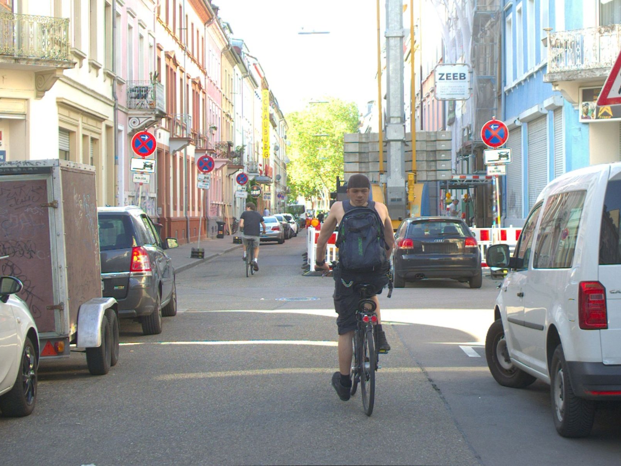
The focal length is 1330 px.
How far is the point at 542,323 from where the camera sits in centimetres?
977

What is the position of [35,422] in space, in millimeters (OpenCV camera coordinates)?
(-2005, 1372, 9751)

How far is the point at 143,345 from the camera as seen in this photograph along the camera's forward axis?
50.2 ft

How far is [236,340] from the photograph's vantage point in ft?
50.7

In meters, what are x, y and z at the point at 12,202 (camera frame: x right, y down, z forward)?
(-2.60, -0.27, 11.63)

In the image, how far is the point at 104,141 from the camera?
122 ft

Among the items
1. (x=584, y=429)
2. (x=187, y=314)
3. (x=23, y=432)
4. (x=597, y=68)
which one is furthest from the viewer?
(x=597, y=68)

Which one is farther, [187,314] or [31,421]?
[187,314]

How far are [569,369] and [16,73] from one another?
2238 cm

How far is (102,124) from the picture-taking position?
3579cm

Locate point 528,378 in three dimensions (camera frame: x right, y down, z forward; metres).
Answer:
(1.88, 1.24, 11.40)

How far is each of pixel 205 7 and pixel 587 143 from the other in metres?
37.0

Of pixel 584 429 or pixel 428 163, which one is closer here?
pixel 584 429

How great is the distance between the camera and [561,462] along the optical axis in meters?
8.08

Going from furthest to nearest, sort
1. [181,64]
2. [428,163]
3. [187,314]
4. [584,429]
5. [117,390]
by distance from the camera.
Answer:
[181,64], [428,163], [187,314], [117,390], [584,429]

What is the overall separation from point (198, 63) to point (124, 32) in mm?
20235

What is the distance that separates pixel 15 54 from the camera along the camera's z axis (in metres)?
28.1

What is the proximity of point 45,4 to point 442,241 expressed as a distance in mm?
10824

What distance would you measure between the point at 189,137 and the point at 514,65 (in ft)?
53.3

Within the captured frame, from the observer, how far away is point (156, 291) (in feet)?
52.5

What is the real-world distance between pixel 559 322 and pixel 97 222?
5672 millimetres

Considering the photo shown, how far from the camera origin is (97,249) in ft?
42.9
